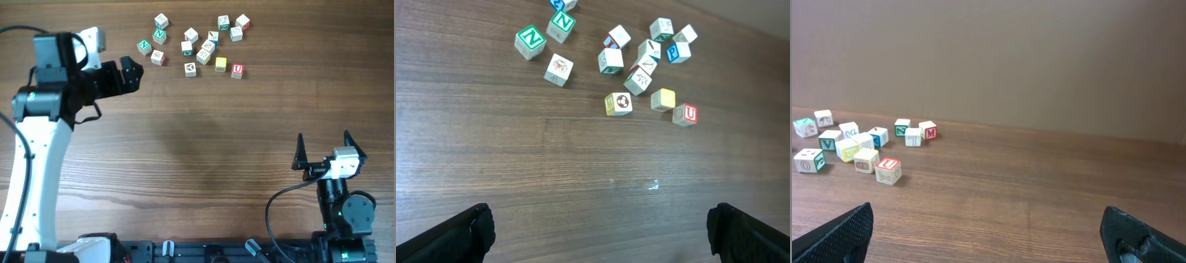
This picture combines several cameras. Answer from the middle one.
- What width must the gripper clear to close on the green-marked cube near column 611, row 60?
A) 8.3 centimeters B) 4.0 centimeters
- B) 4.0 centimeters
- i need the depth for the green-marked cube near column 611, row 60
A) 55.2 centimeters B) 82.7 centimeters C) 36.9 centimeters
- C) 36.9 centimeters
